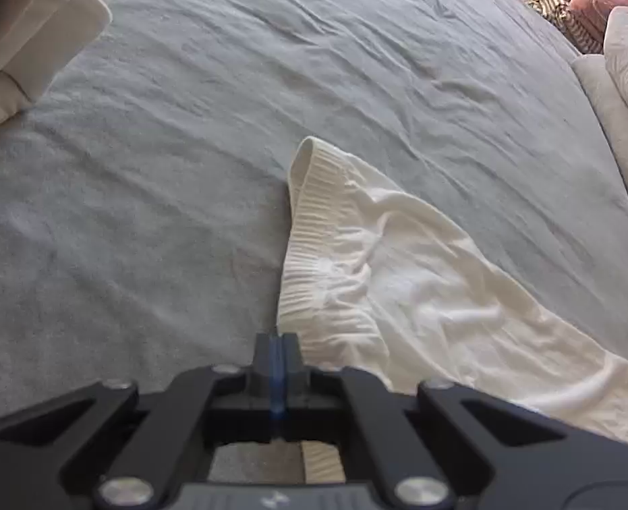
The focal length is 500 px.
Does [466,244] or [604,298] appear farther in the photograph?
[604,298]

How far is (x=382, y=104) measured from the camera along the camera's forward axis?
0.42 m

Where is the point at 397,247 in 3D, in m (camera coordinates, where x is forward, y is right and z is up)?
(0.324, 0.054, 0.004)

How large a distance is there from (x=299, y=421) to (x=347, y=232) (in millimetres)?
197

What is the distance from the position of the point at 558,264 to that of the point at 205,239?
35.8 cm

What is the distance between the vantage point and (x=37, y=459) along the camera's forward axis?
0.203 feet

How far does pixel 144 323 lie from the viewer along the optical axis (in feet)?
0.68

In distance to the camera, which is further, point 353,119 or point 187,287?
point 353,119

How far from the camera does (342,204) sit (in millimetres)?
300

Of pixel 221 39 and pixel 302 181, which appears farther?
pixel 221 39

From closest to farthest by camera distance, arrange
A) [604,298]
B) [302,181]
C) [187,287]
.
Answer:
[187,287] → [302,181] → [604,298]

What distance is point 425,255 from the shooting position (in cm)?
33.7

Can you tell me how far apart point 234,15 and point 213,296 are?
0.26 m

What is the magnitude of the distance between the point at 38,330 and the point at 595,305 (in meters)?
0.49

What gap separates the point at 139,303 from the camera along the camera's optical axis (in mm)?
209

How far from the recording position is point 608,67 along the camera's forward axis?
37.35 inches

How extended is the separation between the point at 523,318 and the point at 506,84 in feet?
1.43

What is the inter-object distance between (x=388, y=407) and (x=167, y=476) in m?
0.04

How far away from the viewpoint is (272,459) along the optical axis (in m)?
0.20

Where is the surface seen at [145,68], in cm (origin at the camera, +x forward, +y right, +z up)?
(28.9, -10.5, 11.7)

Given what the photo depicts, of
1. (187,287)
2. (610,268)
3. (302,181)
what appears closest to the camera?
(187,287)

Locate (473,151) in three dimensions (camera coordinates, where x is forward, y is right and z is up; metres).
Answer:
(0.474, 0.159, 0.100)

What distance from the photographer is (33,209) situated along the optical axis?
0.20 meters
